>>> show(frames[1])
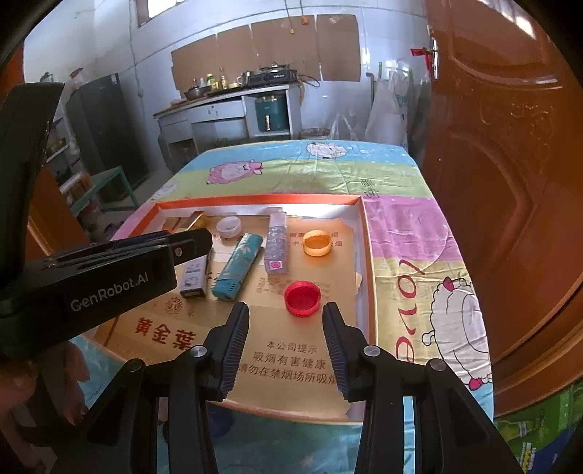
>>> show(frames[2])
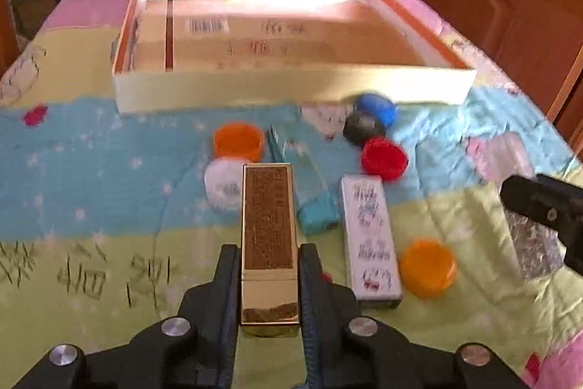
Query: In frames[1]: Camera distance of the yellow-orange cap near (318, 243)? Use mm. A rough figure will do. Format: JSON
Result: {"estimate_mm": 232}
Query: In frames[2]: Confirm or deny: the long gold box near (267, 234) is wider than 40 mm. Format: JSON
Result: {"estimate": false}
